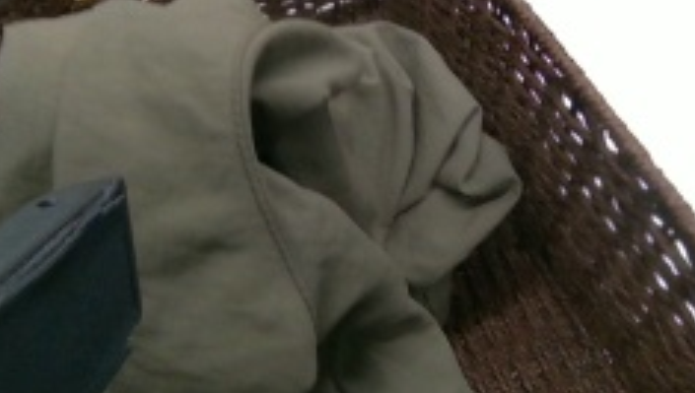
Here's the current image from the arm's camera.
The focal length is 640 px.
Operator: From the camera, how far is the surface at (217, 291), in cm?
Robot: 13
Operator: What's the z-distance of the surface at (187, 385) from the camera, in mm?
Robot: 128
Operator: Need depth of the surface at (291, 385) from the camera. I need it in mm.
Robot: 129
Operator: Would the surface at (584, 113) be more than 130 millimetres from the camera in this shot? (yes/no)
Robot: yes
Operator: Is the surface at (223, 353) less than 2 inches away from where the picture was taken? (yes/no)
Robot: no
